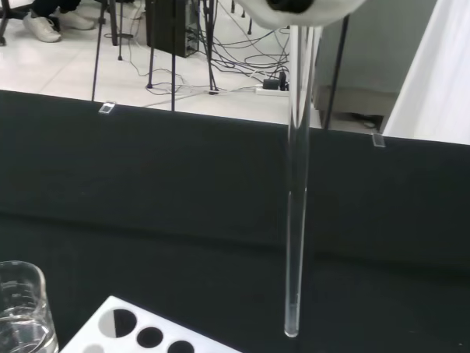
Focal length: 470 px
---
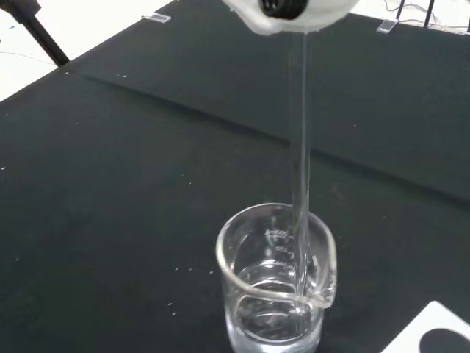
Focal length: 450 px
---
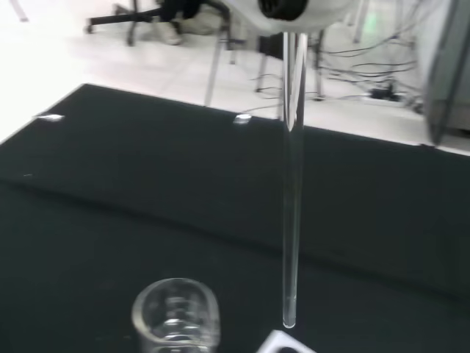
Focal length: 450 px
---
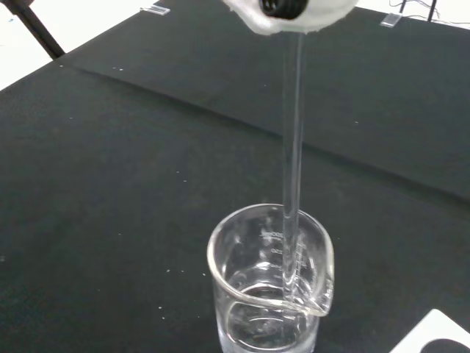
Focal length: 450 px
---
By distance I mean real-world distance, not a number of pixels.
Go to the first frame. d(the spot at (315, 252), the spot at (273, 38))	10ft.
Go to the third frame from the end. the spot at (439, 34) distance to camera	2ft.
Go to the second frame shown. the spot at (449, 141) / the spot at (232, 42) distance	1ft.
